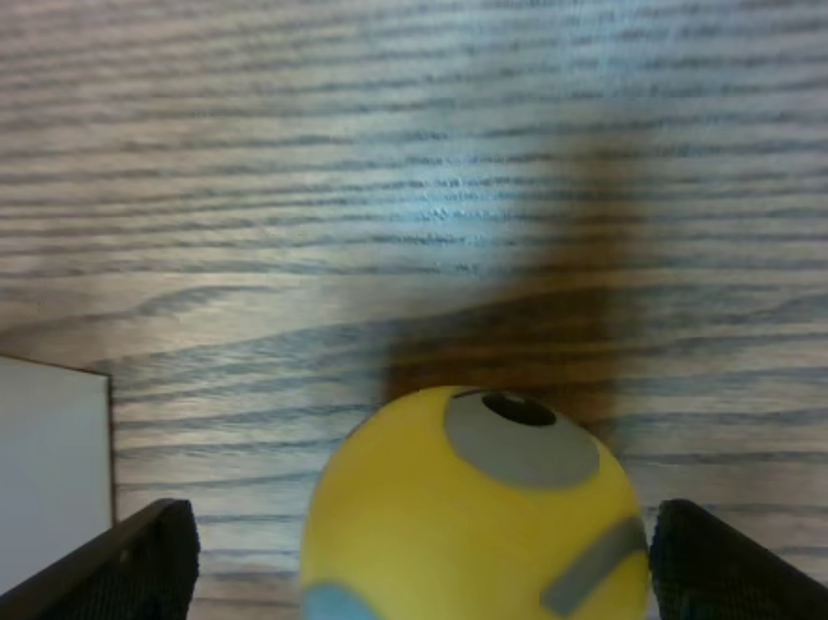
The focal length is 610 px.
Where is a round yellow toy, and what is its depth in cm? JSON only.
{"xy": [476, 555], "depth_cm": 7.8}
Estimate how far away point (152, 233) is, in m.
0.136
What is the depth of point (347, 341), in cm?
13.3
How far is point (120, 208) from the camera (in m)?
0.136
